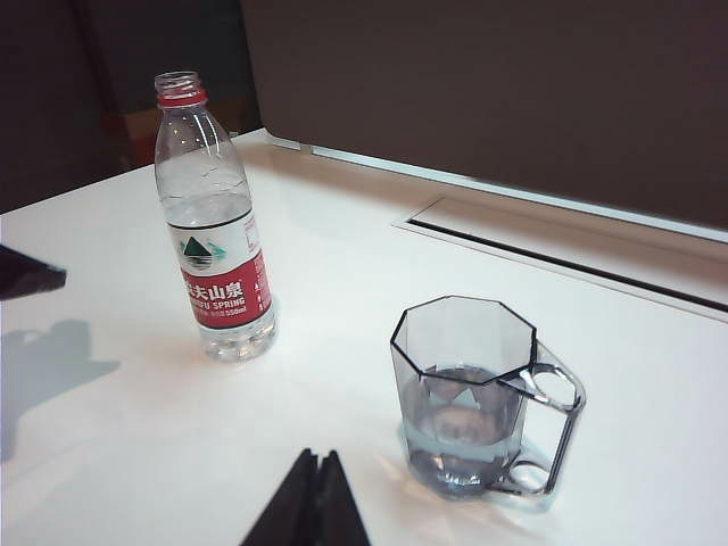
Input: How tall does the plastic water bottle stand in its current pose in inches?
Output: about 8.7 inches
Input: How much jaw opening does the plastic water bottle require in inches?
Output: about 2.4 inches
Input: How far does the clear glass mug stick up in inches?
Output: about 4.1 inches
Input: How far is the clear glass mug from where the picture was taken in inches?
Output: about 13.5 inches
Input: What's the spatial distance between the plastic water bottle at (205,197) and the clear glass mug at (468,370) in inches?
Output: about 8.5 inches
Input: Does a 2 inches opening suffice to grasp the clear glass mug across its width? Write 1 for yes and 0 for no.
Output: 0
